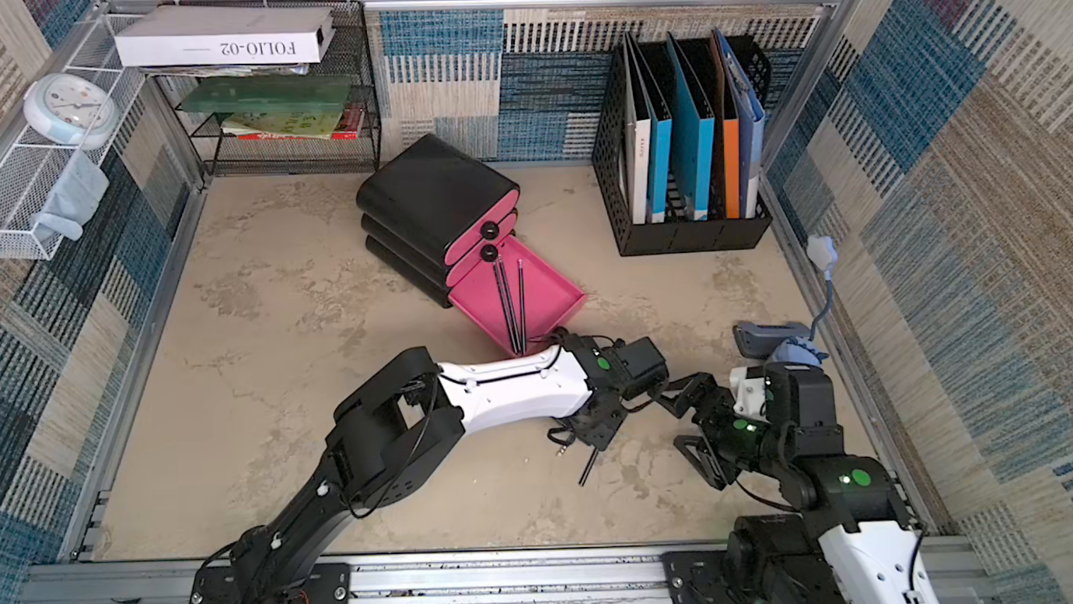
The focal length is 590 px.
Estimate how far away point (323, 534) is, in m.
0.676
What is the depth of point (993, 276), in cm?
73.2
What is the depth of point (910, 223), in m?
0.867
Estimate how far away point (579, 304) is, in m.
0.981
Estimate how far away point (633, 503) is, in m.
0.822
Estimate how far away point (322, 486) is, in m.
0.569
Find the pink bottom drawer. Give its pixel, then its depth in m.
(550, 295), 1.019 m
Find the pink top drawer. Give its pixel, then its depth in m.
(489, 219), 0.929 m
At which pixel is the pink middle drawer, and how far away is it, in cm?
(470, 259), 94.8 cm
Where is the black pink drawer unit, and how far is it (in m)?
(450, 237), 0.886 m
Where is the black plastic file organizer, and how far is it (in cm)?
(673, 159), 91.6 cm
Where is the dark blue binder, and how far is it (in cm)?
(747, 103), 90.0 cm
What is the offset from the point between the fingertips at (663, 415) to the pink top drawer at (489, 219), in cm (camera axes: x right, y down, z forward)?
-22.8, -26.4, 13.3
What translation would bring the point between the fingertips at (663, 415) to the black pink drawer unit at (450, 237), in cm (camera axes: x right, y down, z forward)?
-28.9, -23.8, 9.0
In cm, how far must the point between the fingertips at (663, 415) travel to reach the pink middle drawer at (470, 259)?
36.1
